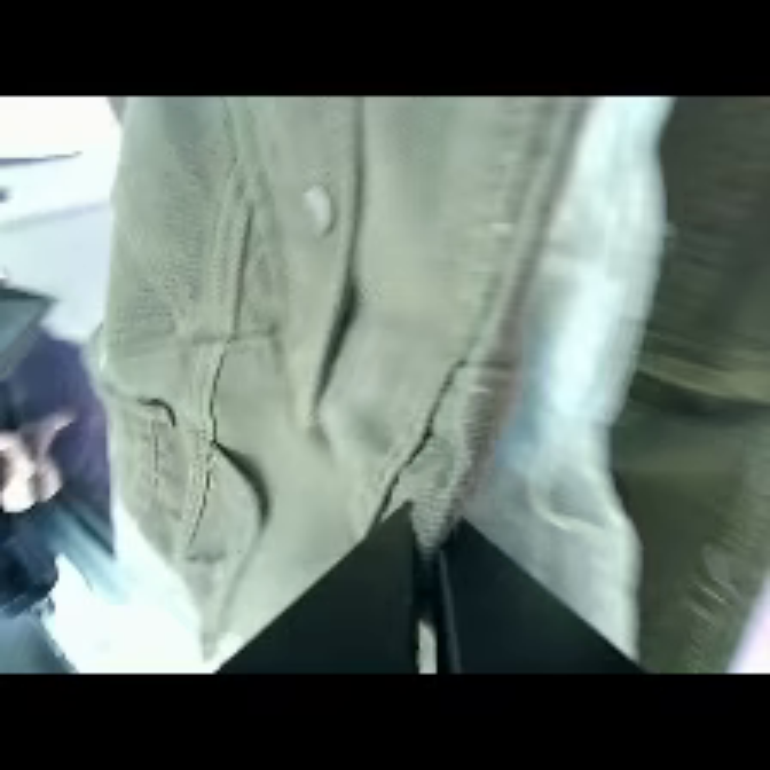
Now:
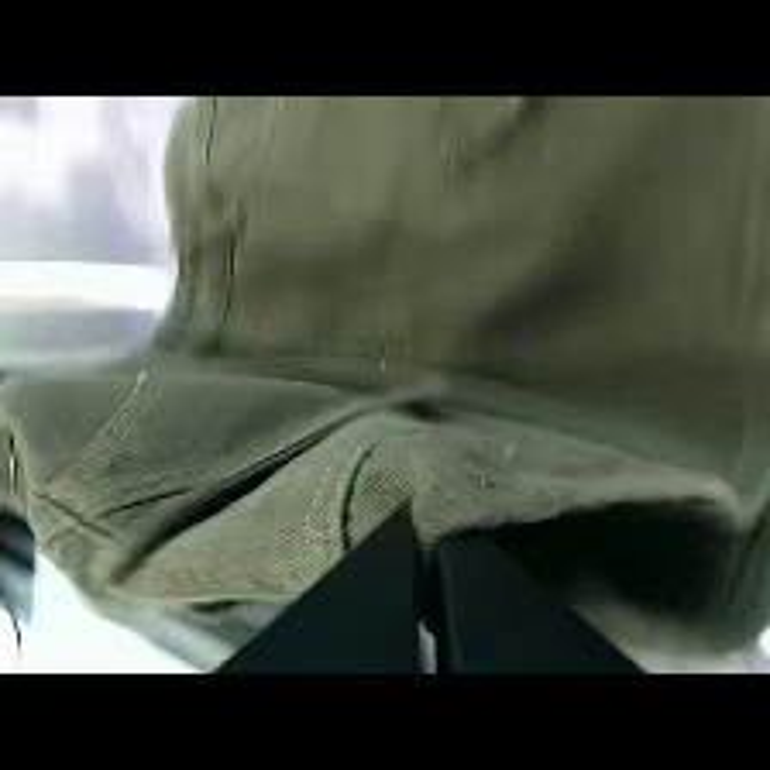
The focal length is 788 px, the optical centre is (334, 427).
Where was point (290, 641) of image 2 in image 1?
on the gripper
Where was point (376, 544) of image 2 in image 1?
on the gripper
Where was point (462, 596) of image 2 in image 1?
on the gripper
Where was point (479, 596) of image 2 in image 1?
on the gripper
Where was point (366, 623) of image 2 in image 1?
on the gripper
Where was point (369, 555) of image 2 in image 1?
on the gripper
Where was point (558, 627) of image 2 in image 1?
on the gripper
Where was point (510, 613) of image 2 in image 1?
on the gripper
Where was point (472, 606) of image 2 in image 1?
on the gripper
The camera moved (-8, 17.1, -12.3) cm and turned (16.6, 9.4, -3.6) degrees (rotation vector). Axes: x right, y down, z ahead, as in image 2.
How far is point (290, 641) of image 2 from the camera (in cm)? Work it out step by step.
Match in image 1: it moves with the camera, so can't triangulate
Depth by eye ≈ 10.6 cm
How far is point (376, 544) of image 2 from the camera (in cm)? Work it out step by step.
Match in image 1: it moves with the camera, so can't triangulate
Depth by eye ≈ 14.1 cm
